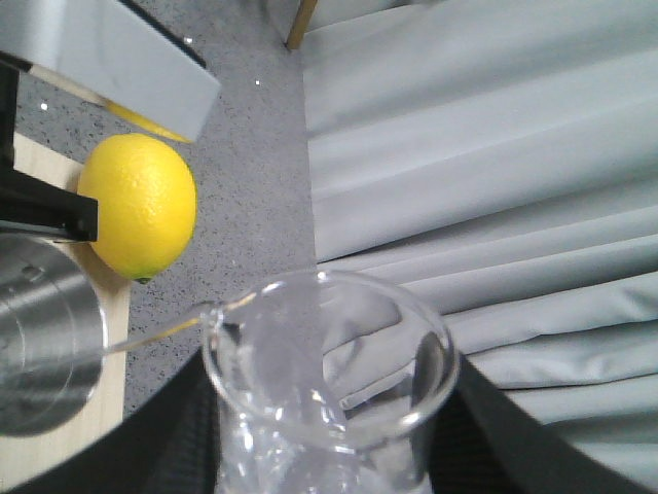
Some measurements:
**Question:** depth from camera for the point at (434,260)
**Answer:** Roughly 59.5 centimeters

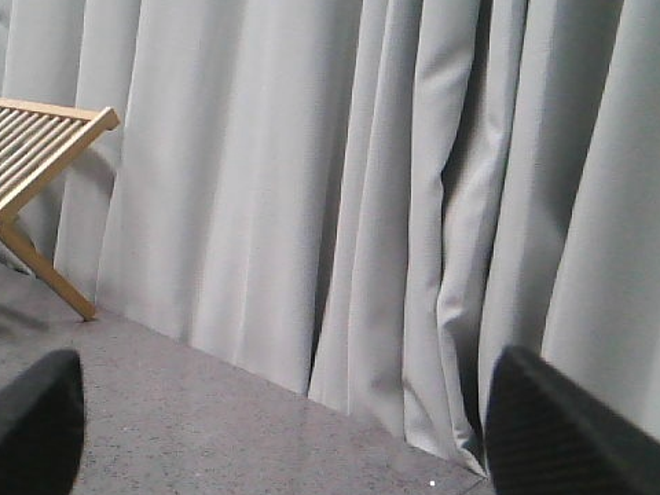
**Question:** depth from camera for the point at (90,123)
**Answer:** Roughly 80.2 centimeters

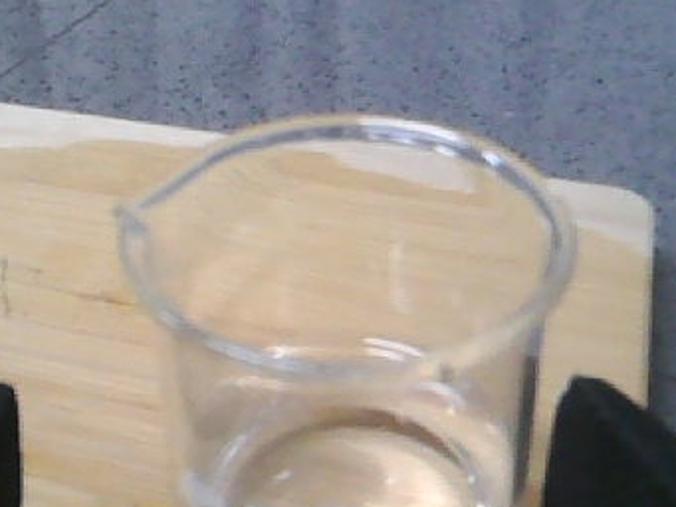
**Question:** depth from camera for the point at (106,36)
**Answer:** Roughly 35.3 centimeters

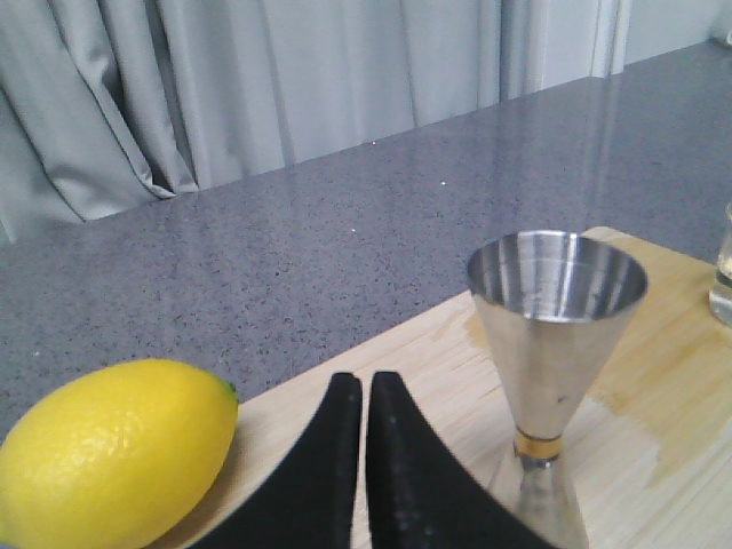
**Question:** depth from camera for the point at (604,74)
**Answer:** Roughly 89.5 centimeters

